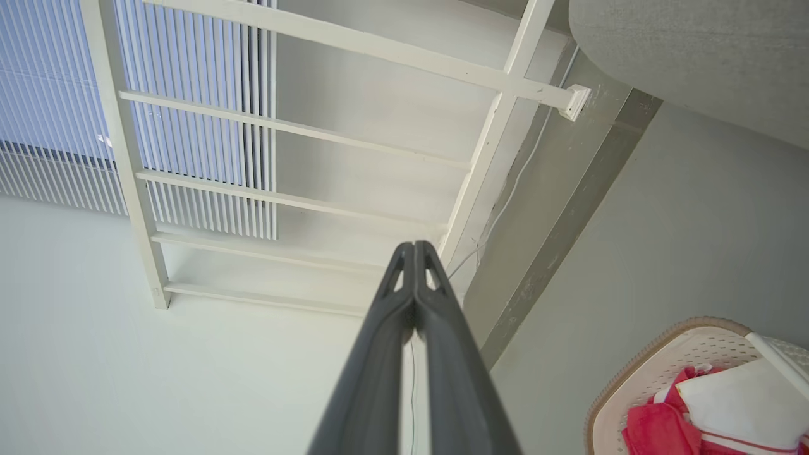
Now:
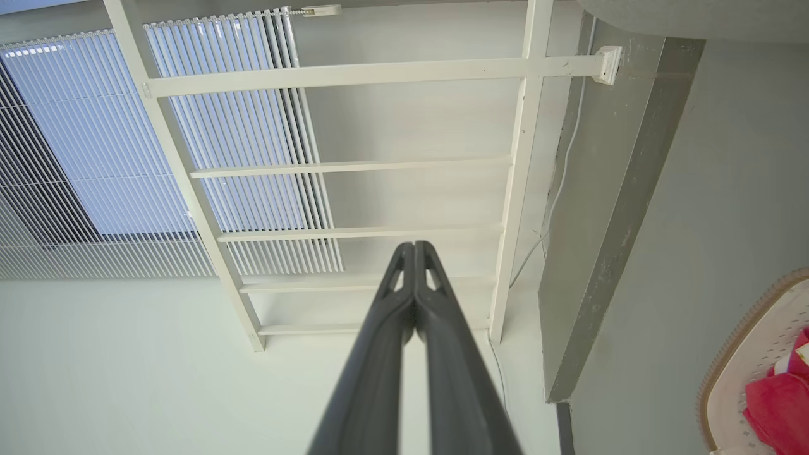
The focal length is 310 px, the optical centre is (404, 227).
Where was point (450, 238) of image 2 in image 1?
[394, 228]
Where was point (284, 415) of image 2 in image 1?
[177, 381]
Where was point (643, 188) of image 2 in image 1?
[577, 220]
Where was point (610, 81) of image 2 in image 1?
[573, 117]
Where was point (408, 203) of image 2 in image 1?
[360, 185]
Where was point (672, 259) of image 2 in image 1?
[586, 289]
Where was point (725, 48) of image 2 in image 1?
[676, 115]
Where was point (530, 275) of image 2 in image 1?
[459, 280]
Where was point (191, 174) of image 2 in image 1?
[120, 93]
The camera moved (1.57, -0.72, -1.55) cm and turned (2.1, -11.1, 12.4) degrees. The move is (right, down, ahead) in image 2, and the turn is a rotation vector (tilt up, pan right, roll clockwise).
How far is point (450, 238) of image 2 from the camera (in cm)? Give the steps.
Same point in image 1: (394, 228)
Lens distortion: small
Without the rotation = (394, 228) rotated by (-2.1, 11.1, -12.4) degrees = (456, 235)
Shift in x = 456 - 450 = 6 px, too small to triangulate
Estimated depth ~ 112.2 cm
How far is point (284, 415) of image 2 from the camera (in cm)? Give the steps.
Same point in image 1: (177, 381)
Lens distortion: small
Without the rotation = (177, 381) rotated by (-2.1, 11.1, -12.4) degrees = (289, 415)
Shift in x = 289 - 284 = 5 px, too small to triangulate
Estimated depth ~ 103.7 cm
